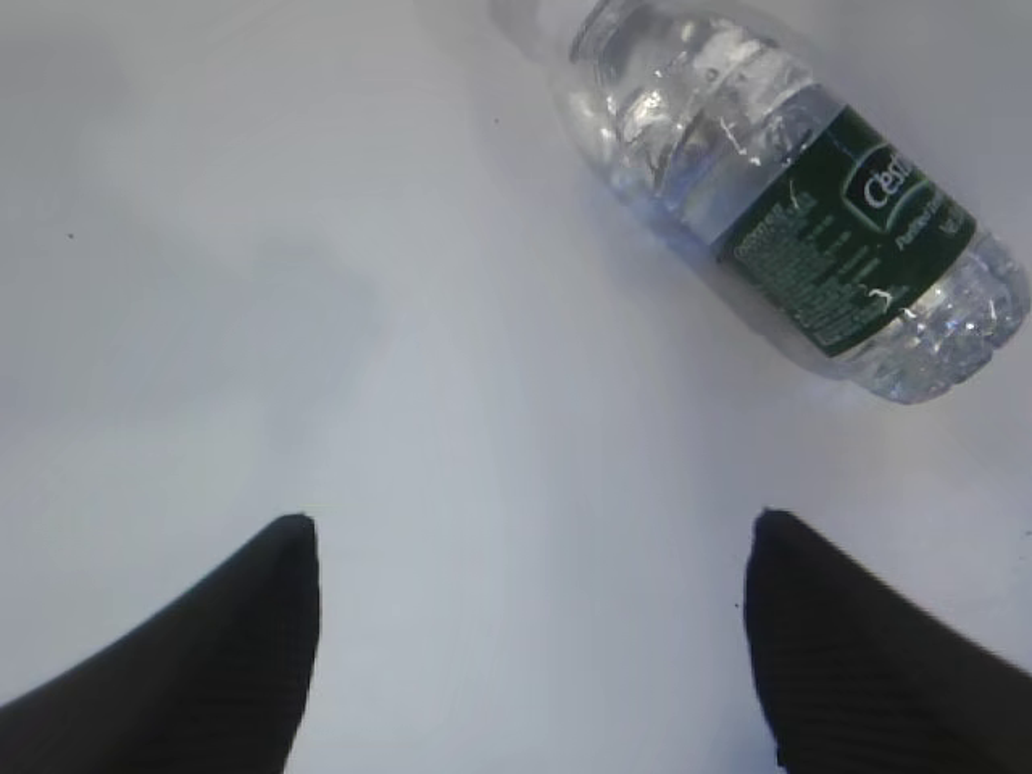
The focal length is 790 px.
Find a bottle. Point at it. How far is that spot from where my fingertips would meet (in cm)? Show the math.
Where the fingertips would meet: pixel (531, 569), depth ≈ 12.0 cm
Bottle: pixel (792, 210), depth ≈ 23.3 cm
Ahead = object depth − fingertip depth = 23.3 − 12.0 = 11.3 cm
Right of the fingertips ≈ 7.9 cm
Down from the fingertips ≈ -7.6 cm
Distance = √(ahead² + right² + down²) = √(11.3² + 7.9² + (-7.6)²) = 15.7 cm
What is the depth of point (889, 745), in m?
0.078
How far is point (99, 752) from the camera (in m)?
0.064
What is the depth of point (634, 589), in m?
0.288
